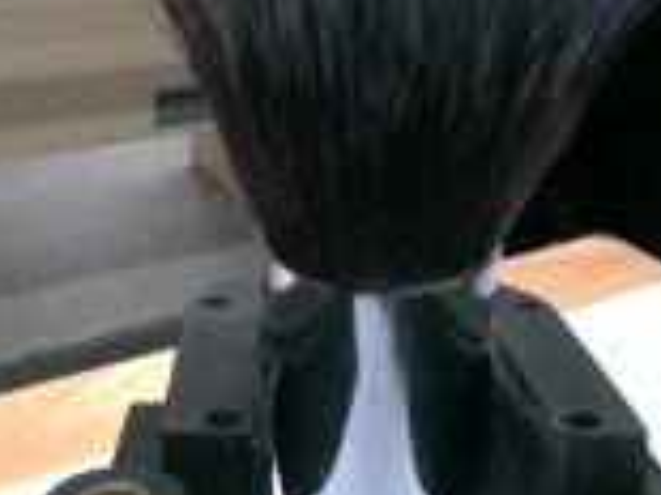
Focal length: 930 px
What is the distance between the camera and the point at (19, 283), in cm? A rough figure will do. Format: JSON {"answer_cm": 171}
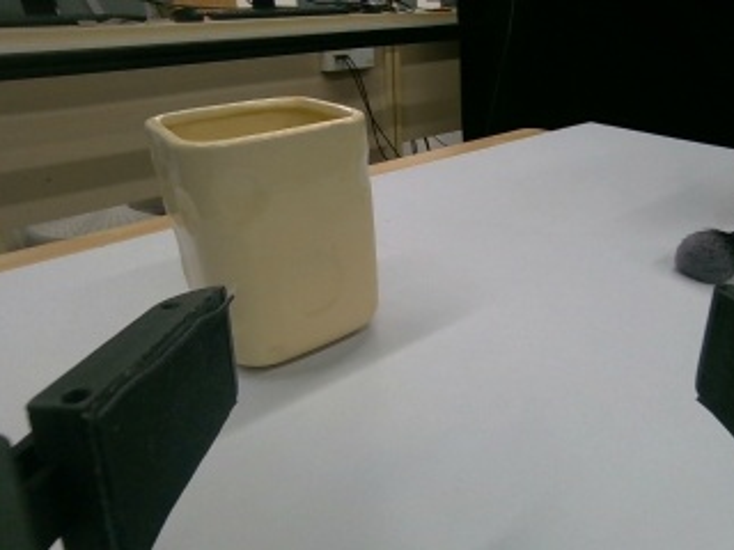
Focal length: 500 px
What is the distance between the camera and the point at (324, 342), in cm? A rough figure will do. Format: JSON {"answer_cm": 25}
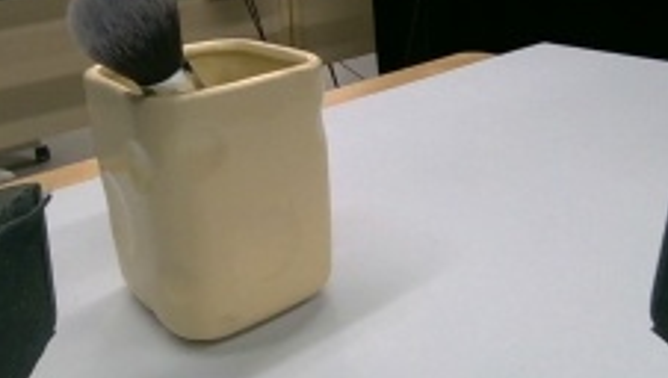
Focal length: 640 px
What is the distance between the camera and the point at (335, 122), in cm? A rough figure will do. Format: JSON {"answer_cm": 53}
